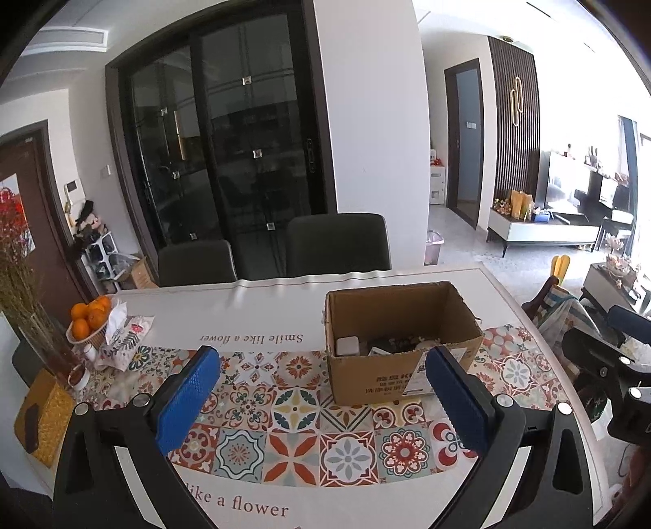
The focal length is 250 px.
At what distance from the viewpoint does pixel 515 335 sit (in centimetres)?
45.8

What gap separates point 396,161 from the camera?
132.8cm

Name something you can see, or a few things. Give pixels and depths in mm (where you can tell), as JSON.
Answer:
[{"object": "vase", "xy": [49, 342]}, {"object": "tile-pattern mat", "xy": [285, 427], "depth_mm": 374}, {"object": "printed pouch", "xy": [122, 342], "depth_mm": 497}]

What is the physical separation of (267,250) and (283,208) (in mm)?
346

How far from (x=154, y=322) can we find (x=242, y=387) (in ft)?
1.378

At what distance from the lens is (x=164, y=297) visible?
757 mm

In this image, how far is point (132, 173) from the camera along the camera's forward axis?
1376 mm

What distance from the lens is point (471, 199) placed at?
3228 millimetres

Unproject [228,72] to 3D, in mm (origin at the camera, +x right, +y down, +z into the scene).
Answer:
(-587, -1266, 1078)

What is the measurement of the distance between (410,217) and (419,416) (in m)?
1.380

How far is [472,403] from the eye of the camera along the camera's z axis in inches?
2.62

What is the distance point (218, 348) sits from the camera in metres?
0.548

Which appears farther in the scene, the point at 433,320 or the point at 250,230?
the point at 250,230

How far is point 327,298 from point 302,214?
129.9cm

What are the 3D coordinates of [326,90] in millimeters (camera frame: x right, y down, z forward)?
(17, -1025, 1105)

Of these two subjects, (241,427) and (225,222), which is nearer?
(241,427)

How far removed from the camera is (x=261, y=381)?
0.465 m
